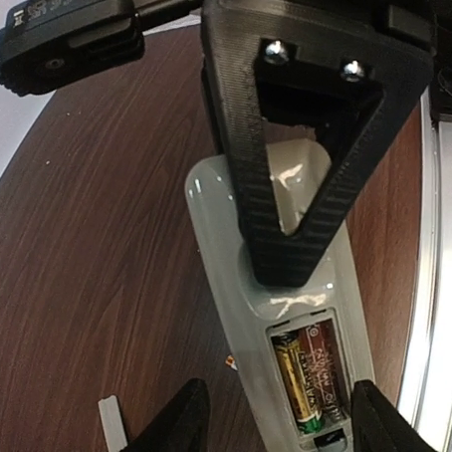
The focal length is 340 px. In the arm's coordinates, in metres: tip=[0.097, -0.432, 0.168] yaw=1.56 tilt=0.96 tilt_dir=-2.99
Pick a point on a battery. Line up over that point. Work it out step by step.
Battery: pixel (291, 356)
Spot straight below the gripper: (287, 396)
Offset right in the picture ≈ 0.002 m
Offset up in the picture ≈ 0.014 m
Picture right, in the arm's axes = (cos(yaw), sin(yaw)) = (cos(1.56), sin(1.56)) = (0.011, 1.000)
Picture up, in the arm's axes = (-sin(yaw), cos(yaw)) = (-1.000, 0.011)
Move = offset right × picture right + offset up × picture up = 0.002 × (0.011, 1.000) + 0.014 × (-1.000, 0.011) = (-0.014, 0.002) m
Goal = tip + move = (0.097, -0.432) + (-0.014, 0.002) = (0.083, -0.430) m
Length of the move = √((-0.014)² + 0.002²) = 0.014 m
Lined up before the move (within 0.02 m)? 0.014 < 0.02, so yes
